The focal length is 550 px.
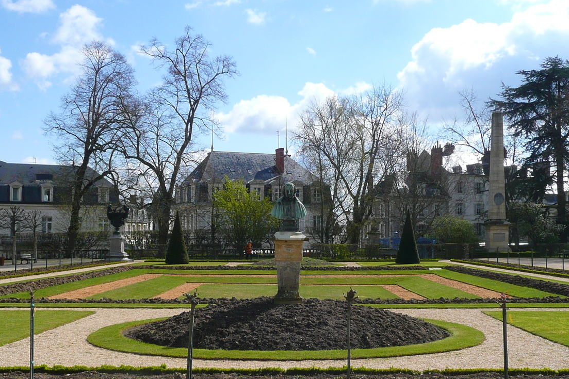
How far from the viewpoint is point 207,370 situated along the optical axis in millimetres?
7959

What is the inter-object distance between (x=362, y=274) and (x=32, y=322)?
877 inches

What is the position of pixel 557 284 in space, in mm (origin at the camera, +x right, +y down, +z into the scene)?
(10345, 3624, 20572)

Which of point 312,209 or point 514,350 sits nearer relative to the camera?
point 514,350

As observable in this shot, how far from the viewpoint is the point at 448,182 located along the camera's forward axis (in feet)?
172

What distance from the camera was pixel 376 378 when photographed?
25.1ft

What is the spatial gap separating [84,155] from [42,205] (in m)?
22.4

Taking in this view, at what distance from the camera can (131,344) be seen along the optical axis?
1030 centimetres

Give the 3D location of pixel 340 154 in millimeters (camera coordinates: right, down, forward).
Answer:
(4702, -2926, 46414)

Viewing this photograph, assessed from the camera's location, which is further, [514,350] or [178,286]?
[178,286]

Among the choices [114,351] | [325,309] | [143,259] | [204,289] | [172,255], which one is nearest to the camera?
[114,351]

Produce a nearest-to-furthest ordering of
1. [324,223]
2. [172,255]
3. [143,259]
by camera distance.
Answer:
[172,255]
[143,259]
[324,223]

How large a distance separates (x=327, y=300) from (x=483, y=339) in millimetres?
3441

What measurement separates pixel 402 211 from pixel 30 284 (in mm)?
34182

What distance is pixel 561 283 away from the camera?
2084 cm

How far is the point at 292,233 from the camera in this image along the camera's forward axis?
13111mm

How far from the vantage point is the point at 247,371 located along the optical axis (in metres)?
8.02

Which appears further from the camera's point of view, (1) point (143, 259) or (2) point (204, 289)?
(1) point (143, 259)

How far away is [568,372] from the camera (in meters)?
8.01

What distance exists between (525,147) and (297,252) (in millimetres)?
43800

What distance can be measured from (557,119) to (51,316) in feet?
150

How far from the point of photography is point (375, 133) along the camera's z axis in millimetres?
46822

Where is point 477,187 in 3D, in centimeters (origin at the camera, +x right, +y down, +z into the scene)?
(2266, -21, 6417)
